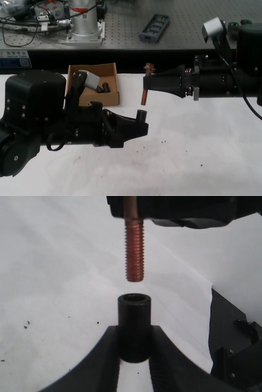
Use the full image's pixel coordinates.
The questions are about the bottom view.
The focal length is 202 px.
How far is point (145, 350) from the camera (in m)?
0.107
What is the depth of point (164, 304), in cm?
47.7
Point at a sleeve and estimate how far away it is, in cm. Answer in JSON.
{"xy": [134, 326], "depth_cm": 10.4}
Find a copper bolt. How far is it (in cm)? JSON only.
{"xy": [134, 253], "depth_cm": 10.1}
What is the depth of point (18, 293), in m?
0.297
